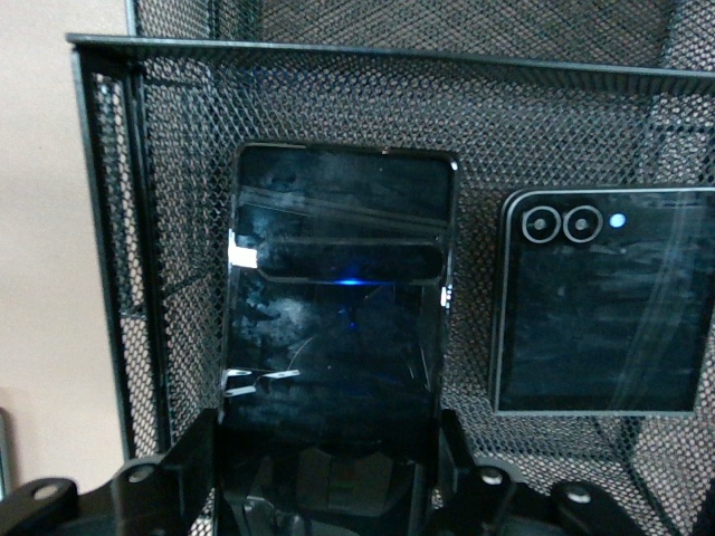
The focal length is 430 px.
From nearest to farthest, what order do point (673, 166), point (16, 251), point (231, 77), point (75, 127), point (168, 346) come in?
point (168, 346) → point (231, 77) → point (673, 166) → point (75, 127) → point (16, 251)

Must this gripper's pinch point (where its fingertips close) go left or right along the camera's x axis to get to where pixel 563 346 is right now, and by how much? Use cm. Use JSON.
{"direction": "right", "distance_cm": 8.3}

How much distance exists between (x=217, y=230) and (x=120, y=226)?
6.8 cm

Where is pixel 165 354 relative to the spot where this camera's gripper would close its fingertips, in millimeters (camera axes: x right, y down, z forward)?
(-69, -25, 13)

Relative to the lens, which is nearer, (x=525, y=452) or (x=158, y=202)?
(x=158, y=202)

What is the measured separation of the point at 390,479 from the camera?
0.451 feet

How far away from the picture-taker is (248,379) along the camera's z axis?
138mm

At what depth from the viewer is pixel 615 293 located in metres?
0.146

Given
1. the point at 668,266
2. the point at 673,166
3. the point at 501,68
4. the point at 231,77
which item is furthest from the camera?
the point at 673,166

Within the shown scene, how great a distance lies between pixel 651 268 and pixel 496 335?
56mm

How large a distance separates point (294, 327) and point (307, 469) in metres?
0.046

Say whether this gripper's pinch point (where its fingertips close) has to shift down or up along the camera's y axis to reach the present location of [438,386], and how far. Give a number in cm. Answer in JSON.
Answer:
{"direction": "up", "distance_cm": 2.2}

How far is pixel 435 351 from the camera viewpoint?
0.452 feet

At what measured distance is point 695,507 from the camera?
19.5 centimetres

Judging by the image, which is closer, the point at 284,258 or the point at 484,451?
the point at 284,258

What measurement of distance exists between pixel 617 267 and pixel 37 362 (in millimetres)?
383

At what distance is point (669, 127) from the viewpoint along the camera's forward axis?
25.0 centimetres

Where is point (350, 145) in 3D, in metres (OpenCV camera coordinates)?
(-0.003, -0.038, 0.134)

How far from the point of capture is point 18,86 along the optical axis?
26.8 centimetres

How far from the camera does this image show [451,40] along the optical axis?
0.250 metres

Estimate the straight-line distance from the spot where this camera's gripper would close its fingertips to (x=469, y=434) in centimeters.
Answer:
15.0

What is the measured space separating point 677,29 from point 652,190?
0.171 m

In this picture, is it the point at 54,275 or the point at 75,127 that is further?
the point at 54,275

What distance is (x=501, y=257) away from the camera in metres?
0.147

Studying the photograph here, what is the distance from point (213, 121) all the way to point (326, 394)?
0.453ft

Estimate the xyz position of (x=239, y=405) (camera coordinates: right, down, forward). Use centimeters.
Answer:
(-3.9, 4.4, 13.8)

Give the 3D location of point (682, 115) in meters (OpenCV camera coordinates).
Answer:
(0.184, -0.088, 0.245)
